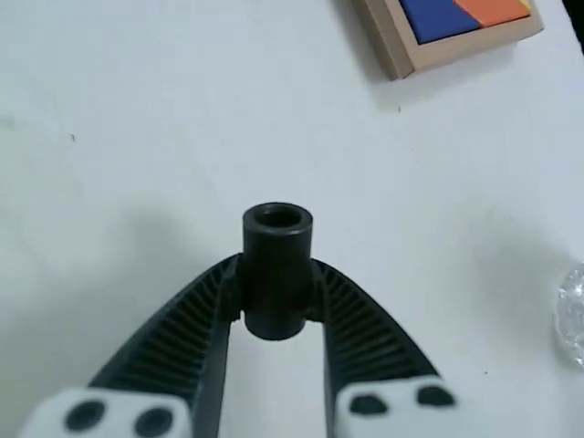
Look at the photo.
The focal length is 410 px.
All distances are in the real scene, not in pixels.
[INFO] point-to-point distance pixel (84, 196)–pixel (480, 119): 0.218 metres
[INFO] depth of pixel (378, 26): 0.209 metres
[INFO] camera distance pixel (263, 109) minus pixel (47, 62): 0.037 metres
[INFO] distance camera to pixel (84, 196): 0.142 metres
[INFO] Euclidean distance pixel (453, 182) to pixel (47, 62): 0.195 metres
